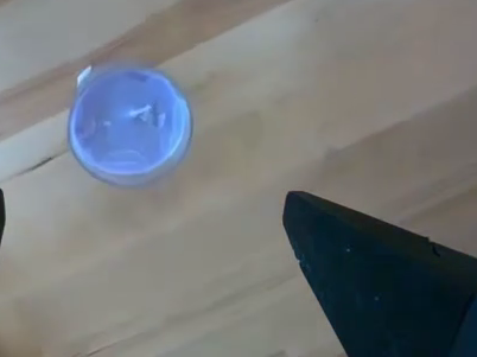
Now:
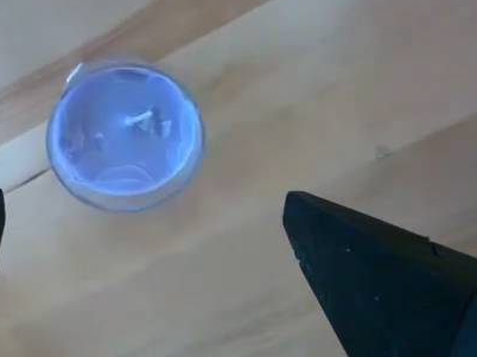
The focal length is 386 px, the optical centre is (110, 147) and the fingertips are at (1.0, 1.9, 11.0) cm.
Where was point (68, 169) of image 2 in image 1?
[81, 151]
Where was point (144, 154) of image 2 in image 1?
[143, 140]
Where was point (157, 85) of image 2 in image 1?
[155, 84]
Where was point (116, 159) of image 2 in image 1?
[120, 144]
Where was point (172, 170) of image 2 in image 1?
[165, 154]
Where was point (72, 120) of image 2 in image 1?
[87, 112]
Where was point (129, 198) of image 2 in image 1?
[130, 177]
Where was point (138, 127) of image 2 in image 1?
[139, 118]
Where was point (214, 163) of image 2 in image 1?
[200, 152]
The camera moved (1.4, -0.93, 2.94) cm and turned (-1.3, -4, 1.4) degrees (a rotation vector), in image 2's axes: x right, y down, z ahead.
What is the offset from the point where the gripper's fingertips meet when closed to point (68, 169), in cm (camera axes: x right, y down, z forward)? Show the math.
Match in image 1: (81, 151)
Lens distortion: small
Corrected for the turn = (81, 151) rotated by (1.3, 4, -1.4) degrees = (108, 143)
Shift in x = 108 - 68 = 40 px
Pixels from centre = 108 - 110 = -2 px
Depth = (focal length × move right - pixels from centre × move ahead) / shift = (386 × 1.4 - (-2) × 2.94) / 40 = (540.4 - (-5.88)) / 40 = 546.28 / 40 = 13.7 cm
Right of the camera = (x - centre x) × depth / focal length = (68 - 110) × 13.7 / 386 = -1.5 cm
Down from the camera = (y - centre y) × depth / focal length = (169 - 147) × 13.7 / 386 = 0.8 cm
From the fingertips = (right, down, depth) - fingertips = (-1.5, 0.8, 13.7) - (1.0, 1.9, 11.0) = (-2.5, -1.1, 2.7) cm
Between the fingers? no
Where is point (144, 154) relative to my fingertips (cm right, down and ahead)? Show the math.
Match in image 1: (143, 140)
Lens distortion: small
Corrected for the turn = (143, 140) rotated by (1.3, 4, -1.4) degrees = (170, 130)
Shift in x = 170 - 144 = 26 px
Pixels from centre = 170 - 110 = 60 px
Depth = (focal length × move right - pixels from centre × move ahead) / shift = (386 × 1.4 - 60 × 2.94) / 26 = (540.4 - 176.4) / 26 = 364 / 26 = 14.0 cm
Right of the camera = (x - centre x) × depth / focal length = (144 - 110) × 14.0 / 386 = 1.2 cm
Down from the camera = (y - centre y) × depth / focal length = (154 - 147) × 14.0 / 386 = 0.3 cm
From the fingertips = (right, down, depth) - fingertips = (1.2, 0.3, 14.0) - (1.0, 1.9, 11.0) = (0.2, -1.6, 3.0) cm
Between the fingers? no
